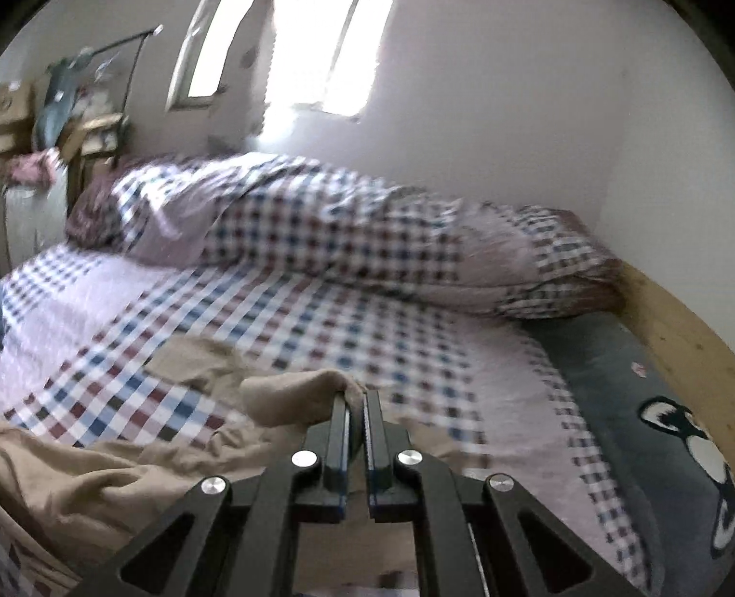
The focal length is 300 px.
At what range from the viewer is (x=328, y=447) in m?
0.075

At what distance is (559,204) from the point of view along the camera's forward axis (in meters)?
1.083

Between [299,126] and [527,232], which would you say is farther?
[299,126]

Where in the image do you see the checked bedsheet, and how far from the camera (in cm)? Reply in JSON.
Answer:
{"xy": [313, 326], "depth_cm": 56.1}

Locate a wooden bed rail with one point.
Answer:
[684, 346]

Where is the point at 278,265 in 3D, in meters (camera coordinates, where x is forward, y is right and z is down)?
(0.711, -0.220, -0.083)

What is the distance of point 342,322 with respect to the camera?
0.598 m

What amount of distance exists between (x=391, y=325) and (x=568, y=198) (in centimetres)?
109.5

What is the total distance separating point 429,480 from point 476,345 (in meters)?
0.680

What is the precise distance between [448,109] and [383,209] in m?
0.647

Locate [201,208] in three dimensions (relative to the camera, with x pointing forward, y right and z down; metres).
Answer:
(0.648, -0.417, -0.238)

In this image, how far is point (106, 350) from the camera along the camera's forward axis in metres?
0.342

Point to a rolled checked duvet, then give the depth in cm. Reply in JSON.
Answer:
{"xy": [337, 240], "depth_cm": 70.5}

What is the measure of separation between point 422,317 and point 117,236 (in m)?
0.902

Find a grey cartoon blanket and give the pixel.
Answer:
(650,399)

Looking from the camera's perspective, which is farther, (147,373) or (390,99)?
(390,99)

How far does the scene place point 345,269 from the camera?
0.728m

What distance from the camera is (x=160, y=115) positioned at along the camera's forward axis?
0.983 metres

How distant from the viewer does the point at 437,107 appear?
3.228 feet

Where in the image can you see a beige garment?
(72, 476)

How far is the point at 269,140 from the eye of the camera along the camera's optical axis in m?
1.069

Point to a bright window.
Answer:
[313, 52]
